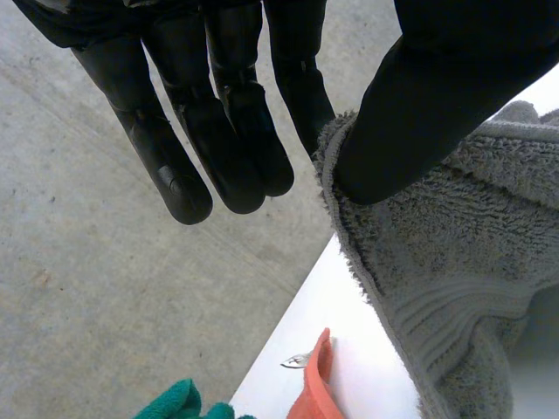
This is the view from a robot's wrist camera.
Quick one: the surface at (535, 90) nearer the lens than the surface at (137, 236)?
yes

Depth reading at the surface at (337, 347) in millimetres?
483

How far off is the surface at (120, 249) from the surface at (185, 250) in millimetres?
120

